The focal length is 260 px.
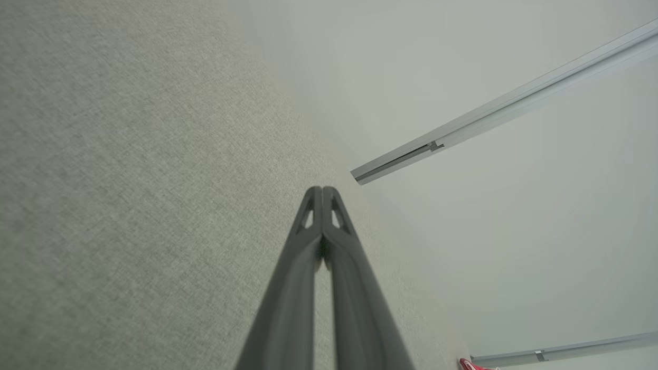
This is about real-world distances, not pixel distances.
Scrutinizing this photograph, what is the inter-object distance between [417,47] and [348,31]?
0.162 m

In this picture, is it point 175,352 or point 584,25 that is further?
point 584,25

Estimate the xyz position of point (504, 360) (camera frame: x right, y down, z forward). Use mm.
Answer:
(745, 746, 1077)

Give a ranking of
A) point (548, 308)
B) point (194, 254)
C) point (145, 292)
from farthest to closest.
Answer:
point (548, 308)
point (194, 254)
point (145, 292)

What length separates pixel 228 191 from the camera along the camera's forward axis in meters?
0.202

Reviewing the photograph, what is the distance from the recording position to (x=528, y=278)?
854 mm

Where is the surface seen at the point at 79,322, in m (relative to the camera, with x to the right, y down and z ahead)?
(-0.110, 0.061, 0.109)

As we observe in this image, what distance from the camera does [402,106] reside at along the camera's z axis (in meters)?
0.654

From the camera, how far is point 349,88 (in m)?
0.654

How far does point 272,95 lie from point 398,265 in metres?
0.324

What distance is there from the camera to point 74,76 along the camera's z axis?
14.4cm

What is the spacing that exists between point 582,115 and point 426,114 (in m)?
0.362

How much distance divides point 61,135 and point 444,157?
74.2cm

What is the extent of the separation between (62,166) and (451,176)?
2.551ft

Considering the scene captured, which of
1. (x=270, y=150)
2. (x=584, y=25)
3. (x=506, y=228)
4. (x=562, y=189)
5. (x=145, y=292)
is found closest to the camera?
(x=145, y=292)

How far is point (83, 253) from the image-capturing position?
11.9cm

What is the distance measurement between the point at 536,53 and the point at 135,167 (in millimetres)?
743

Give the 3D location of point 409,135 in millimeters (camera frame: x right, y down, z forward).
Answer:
(217, -133, 690)

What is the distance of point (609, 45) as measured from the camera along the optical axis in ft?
1.637

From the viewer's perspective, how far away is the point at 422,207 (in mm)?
807

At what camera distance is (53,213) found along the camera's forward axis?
0.115 metres

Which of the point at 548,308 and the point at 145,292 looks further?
the point at 548,308

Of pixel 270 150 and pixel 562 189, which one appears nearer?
pixel 270 150
